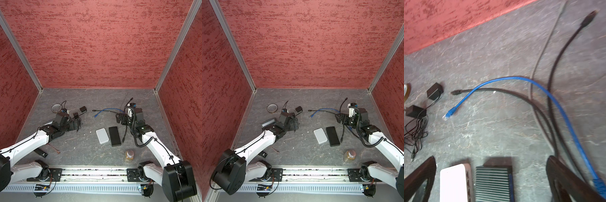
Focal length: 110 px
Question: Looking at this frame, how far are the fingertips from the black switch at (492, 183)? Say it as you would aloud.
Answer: One hundred forty-two millimetres

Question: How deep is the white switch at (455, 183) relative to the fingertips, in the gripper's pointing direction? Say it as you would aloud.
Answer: Seventy-seven millimetres

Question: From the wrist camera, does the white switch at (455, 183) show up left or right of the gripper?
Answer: Left

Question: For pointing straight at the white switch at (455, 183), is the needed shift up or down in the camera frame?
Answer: Down

